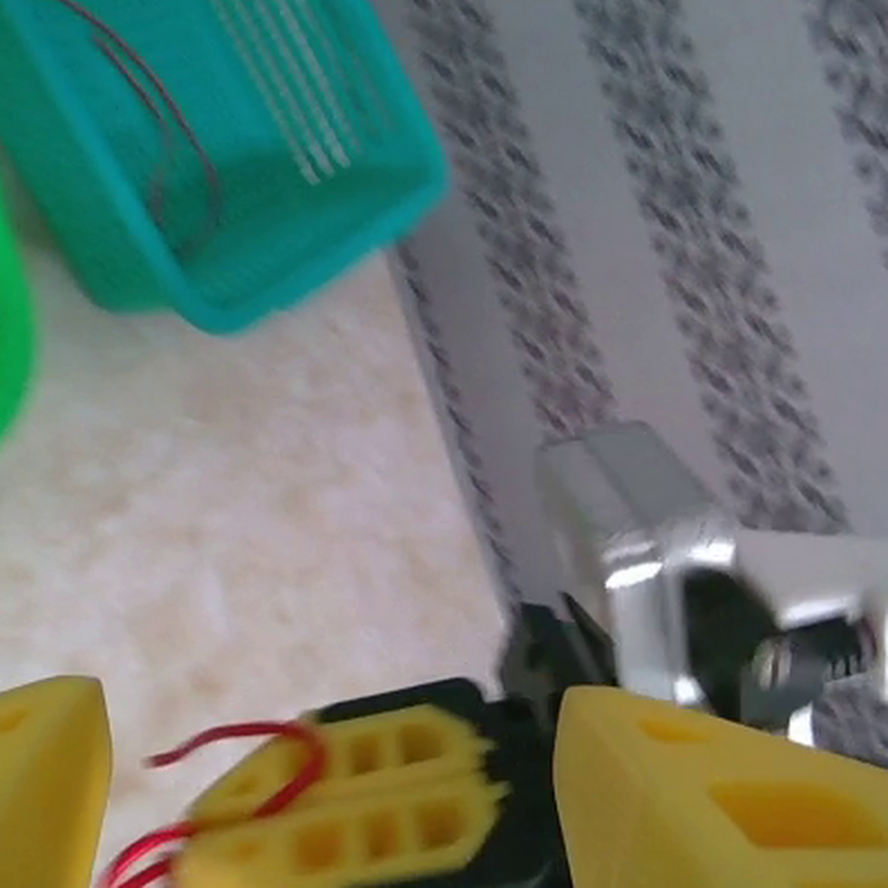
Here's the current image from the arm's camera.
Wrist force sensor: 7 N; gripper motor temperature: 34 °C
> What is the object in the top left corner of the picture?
A teal plastic basket
> Is the teal basket located at (278, 287) less than 50 centimeters from where the fingers end?
Yes
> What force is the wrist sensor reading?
The wrist force sensor reads 7 N.
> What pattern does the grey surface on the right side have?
Speckled dark stripes
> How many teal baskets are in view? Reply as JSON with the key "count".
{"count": 1}
